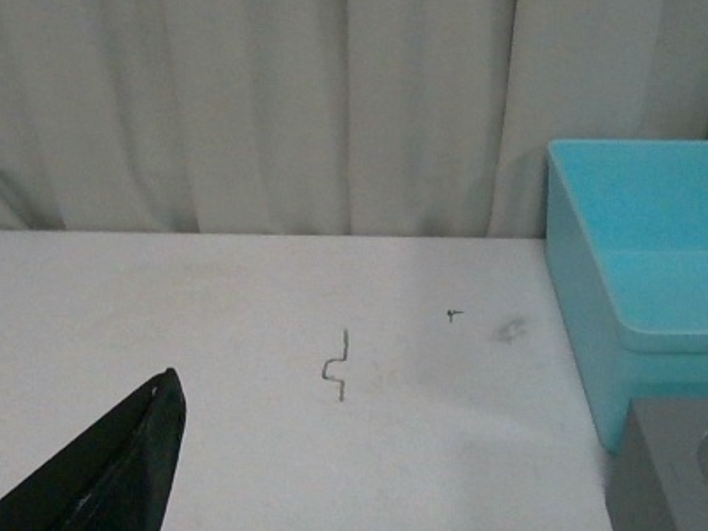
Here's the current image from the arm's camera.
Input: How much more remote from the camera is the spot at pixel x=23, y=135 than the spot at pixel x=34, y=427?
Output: About 132 millimetres.
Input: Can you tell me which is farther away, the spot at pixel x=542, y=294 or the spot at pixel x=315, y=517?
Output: That would be the spot at pixel x=542, y=294.
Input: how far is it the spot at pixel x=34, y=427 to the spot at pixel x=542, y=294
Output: I'd say 368 millimetres.
